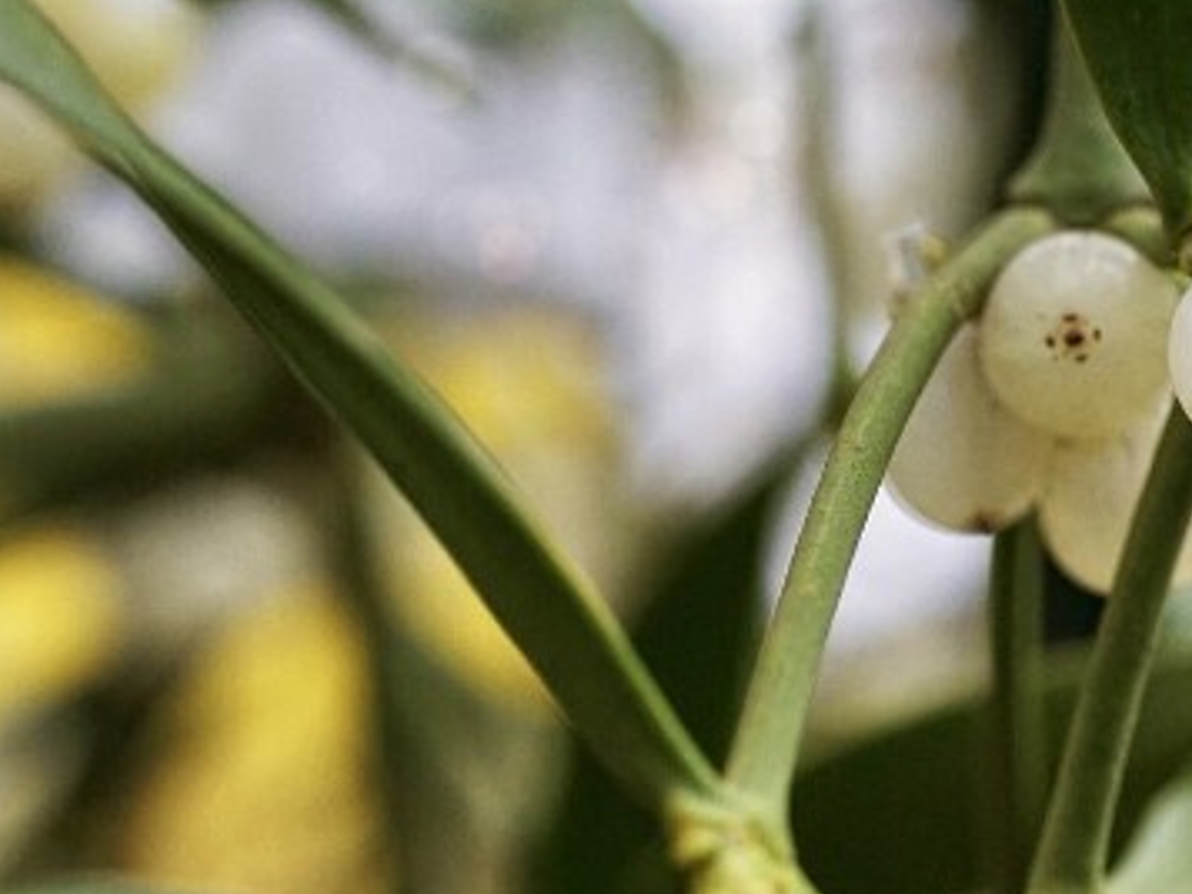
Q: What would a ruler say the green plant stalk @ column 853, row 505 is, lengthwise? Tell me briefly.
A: It comes to about 0.022 m.
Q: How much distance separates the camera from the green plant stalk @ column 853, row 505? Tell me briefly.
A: Roughly 0.147 m.
